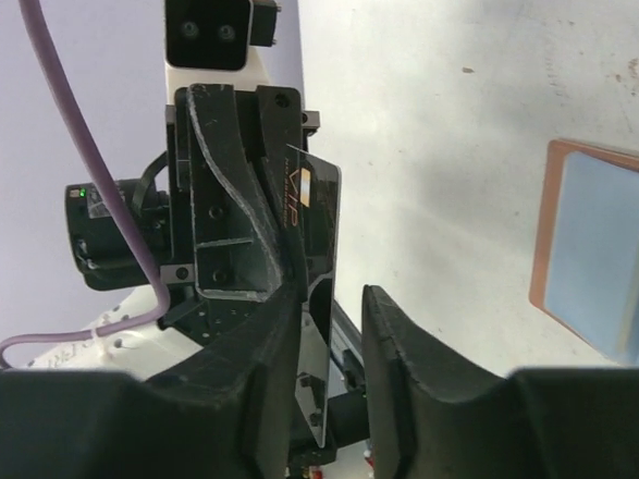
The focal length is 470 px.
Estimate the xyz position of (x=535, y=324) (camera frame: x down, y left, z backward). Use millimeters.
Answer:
(56, -141, -302)

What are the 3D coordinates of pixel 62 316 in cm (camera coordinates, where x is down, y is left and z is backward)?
(11.6, 38.9, -73.1)

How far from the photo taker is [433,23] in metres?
0.348

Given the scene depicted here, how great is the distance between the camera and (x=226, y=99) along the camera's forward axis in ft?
0.739

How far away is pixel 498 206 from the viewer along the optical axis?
1.035ft

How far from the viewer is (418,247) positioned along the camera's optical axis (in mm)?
434

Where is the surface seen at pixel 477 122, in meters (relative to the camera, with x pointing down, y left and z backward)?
(-0.081, -0.109, -0.320)

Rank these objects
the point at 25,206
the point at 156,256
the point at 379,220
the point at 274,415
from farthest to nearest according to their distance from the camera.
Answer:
the point at 25,206
the point at 379,220
the point at 156,256
the point at 274,415

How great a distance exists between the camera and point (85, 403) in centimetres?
3.3

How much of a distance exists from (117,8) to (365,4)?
1.163 feet

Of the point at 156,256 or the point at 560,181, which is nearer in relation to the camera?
the point at 560,181

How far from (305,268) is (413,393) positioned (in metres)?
0.111

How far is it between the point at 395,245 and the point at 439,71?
186 millimetres

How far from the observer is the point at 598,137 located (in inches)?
9.10

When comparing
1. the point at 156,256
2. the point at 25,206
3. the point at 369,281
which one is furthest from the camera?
the point at 25,206

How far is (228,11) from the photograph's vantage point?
23.5cm

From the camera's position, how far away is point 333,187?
0.204m

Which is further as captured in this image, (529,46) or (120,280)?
(120,280)

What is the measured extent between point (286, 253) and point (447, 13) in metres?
0.250

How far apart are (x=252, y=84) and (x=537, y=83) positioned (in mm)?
161

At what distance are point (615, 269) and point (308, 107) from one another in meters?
0.518

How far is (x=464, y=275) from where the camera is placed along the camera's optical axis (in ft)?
1.214

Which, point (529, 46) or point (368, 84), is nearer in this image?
point (529, 46)
